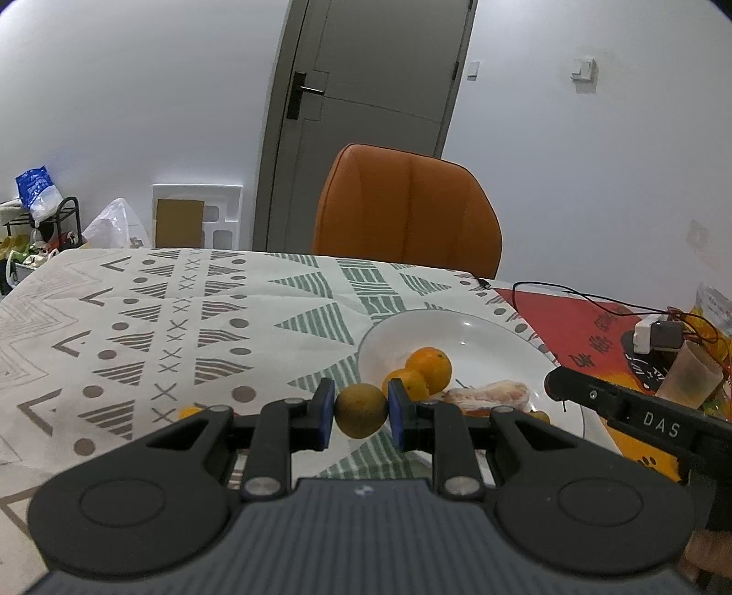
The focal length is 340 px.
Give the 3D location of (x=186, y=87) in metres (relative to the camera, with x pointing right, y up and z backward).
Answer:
(-0.813, 1.004, -1.169)

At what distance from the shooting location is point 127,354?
0.245 metres

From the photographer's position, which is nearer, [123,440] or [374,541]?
[374,541]

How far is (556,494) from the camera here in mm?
51

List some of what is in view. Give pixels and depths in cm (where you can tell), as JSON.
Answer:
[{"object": "cup", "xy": [686, 375]}, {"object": "orange chair", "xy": [407, 211], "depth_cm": 78.2}, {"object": "small orange fruit", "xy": [190, 412]}, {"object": "white plate", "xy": [494, 334], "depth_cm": 34.3}, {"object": "round yellow-green fruit", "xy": [362, 411], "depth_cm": 12.7}, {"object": "white charger", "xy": [654, 337], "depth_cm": 44.0}]

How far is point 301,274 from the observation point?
437 mm

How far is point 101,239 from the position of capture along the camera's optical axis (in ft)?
3.885

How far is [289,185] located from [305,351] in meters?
1.432

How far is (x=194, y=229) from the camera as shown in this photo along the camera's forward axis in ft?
4.878

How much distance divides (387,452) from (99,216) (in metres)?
1.624

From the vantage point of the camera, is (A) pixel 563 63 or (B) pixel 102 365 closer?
(B) pixel 102 365

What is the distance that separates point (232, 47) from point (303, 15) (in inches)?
13.92

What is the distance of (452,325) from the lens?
34.5cm

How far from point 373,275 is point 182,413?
329 millimetres

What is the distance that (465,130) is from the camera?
56.60 inches

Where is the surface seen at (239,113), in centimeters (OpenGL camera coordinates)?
(-57.0, 88.6, -131.4)

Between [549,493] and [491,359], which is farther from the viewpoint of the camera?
[491,359]

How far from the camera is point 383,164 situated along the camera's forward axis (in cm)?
71.9
